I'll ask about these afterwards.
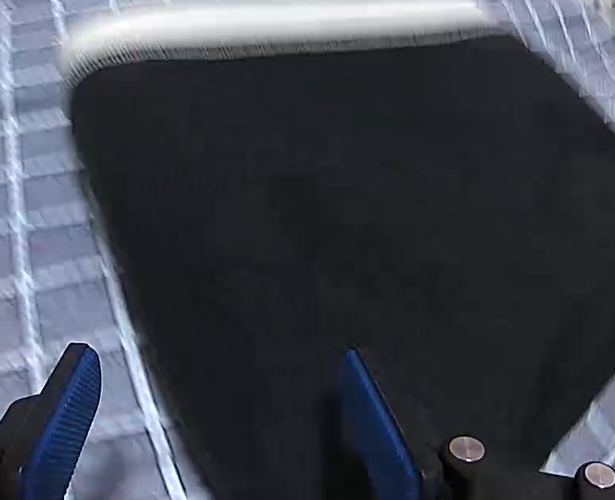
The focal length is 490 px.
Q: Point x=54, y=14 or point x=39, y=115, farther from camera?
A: point x=54, y=14
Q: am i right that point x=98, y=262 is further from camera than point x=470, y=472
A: yes
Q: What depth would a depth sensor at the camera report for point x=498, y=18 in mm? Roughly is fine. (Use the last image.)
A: 479
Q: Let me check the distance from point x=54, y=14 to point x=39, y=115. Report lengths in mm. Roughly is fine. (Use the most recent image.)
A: 117
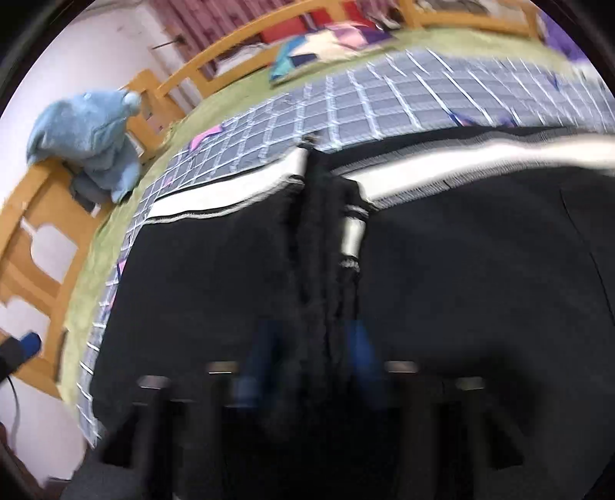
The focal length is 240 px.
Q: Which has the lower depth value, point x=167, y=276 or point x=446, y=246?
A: point x=446, y=246
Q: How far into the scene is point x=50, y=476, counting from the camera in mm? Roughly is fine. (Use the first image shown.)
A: 71
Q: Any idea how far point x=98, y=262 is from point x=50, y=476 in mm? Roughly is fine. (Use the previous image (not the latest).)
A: 155
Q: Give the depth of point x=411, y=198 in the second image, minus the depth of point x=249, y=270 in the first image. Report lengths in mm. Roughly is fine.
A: -72
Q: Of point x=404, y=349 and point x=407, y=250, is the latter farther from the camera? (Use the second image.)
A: yes
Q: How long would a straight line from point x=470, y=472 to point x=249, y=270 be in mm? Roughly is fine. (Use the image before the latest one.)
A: 146
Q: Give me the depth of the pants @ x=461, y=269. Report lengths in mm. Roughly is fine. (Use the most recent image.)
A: 100
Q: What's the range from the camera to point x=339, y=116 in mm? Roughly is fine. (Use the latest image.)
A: 234
